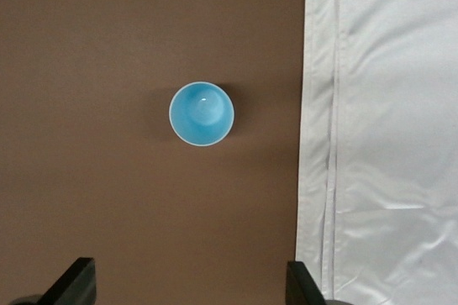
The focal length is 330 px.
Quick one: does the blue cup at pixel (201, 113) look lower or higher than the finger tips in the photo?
higher
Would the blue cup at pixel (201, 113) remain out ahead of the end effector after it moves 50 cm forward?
no
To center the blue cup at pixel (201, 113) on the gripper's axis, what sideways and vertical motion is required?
0.5 cm to the left and 9.1 cm up
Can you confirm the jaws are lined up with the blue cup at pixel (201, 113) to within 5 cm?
no
